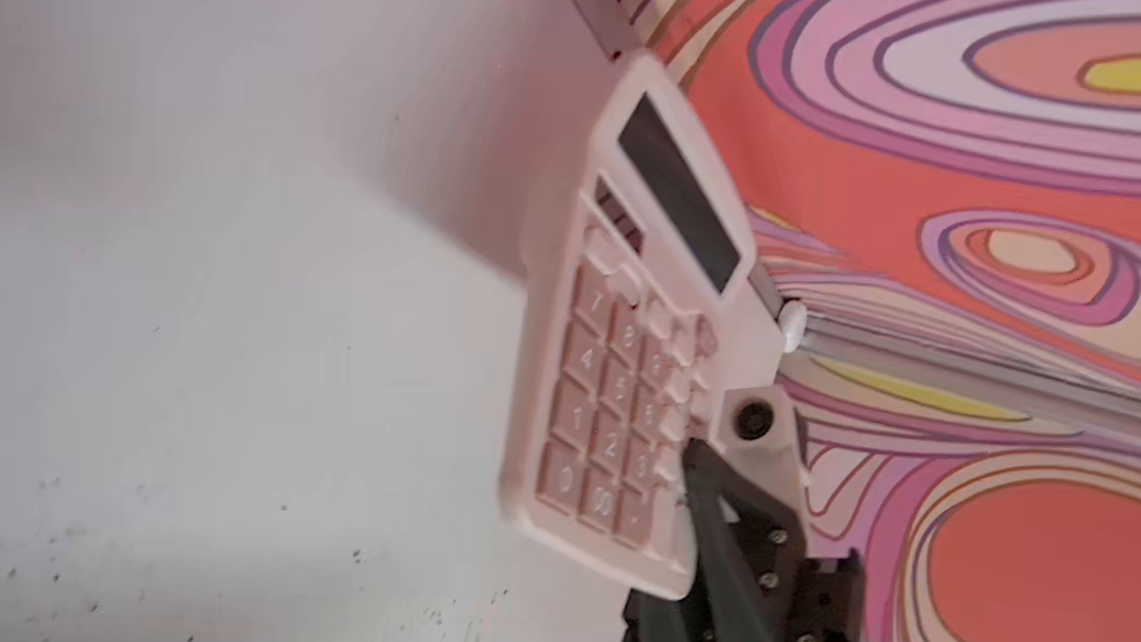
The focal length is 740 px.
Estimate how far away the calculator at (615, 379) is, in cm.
25.8
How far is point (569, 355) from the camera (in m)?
0.220
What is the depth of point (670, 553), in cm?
27.7
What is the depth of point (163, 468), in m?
0.182
